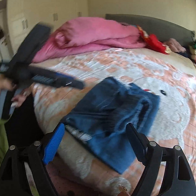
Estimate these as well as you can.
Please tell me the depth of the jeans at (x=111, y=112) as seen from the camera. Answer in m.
Around 0.190 metres.
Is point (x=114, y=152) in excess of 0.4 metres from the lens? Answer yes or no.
No
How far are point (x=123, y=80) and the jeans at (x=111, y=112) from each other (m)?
Around 0.198 metres, point to point.
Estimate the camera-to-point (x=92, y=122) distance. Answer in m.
The camera is 0.189 metres from point (x=92, y=122).
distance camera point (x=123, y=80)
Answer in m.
That's 0.351 metres.
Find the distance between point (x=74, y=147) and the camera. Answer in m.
Somewhere near 0.204 metres.
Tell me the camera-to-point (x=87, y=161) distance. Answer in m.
Approximately 0.180 metres.
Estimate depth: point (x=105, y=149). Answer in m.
Approximately 0.174 metres.
